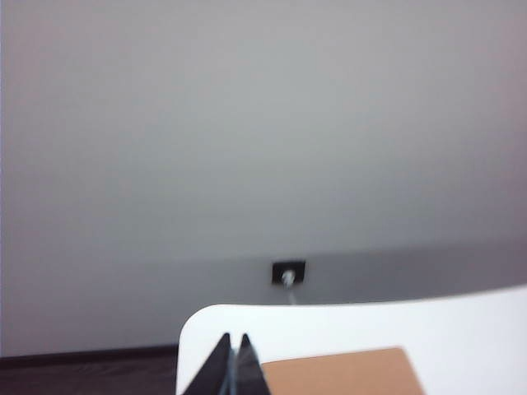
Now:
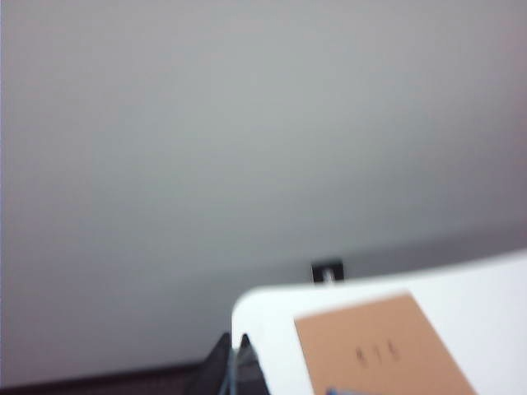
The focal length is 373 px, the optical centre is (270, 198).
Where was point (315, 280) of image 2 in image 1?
[274, 281]
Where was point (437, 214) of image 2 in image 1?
[408, 224]
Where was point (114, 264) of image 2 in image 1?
[45, 246]
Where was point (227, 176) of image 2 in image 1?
[190, 161]
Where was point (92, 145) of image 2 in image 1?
[27, 106]
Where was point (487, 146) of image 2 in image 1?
[470, 162]
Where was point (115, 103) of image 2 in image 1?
[60, 58]
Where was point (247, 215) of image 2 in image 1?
[208, 206]
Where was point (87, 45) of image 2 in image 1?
out of view
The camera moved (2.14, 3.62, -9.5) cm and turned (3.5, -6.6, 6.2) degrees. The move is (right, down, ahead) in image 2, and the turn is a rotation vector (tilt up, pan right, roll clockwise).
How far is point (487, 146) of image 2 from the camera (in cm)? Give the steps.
Match in image 1: (470, 162)
Lens distortion: small
With the camera's turn undone = (470, 162) rotated by (-3.5, 6.6, -6.2) degrees = (523, 158)
Shift in x = 523 - 487 = 36 px
Pixels from centre = 523 - 270 = 253 px
Depth = (focal length · move right - pixels from centre · move ahead) / shift = (373 · 2.14 - 253 · (-9.5)) / 36 = (798.22 - (-2403.5)) / 36 = 3201.72 / 36 = 88.9 cm
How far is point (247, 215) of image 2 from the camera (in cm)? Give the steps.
Match in image 1: (208, 206)
Lens distortion: small
With the camera's turn undone = (208, 206) rotated by (-3.5, 6.6, -6.2) degrees = (254, 233)
Shift in y = 233 - 215 = 18 px
Pixels from centre = 233 - 198 = 35 px
Depth = (focal length · move down - pixels from centre · move ahead) / shift = (373 · 3.62 - 35 · (-9.5)) / 18 = (1350.26 - (-332.5)) / 18 = 1682.76 / 18 = 93.5 cm
